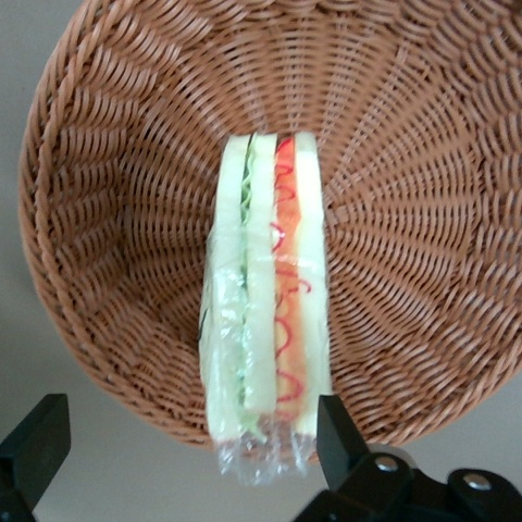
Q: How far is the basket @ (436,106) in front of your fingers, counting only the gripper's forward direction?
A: 9.4 centimeters
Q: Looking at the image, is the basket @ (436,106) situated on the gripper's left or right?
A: right
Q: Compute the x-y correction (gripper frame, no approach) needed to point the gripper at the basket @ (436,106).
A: right 13.0 centimeters, up 12.9 centimeters
